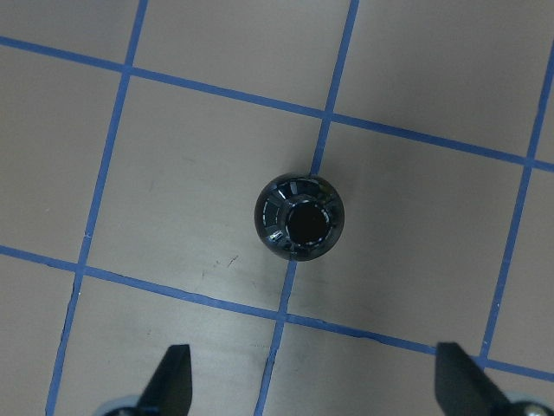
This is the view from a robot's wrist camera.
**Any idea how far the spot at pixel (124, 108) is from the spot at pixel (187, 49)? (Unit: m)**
approx 0.101 meters

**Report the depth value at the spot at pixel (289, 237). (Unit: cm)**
Around 22.1 centimeters.

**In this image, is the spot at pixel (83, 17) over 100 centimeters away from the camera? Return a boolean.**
False

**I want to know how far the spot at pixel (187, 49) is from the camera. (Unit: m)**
It's 0.467 meters away.

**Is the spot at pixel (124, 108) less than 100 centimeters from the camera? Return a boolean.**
True

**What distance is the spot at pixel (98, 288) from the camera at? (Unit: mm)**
Maybe 472 millimeters.

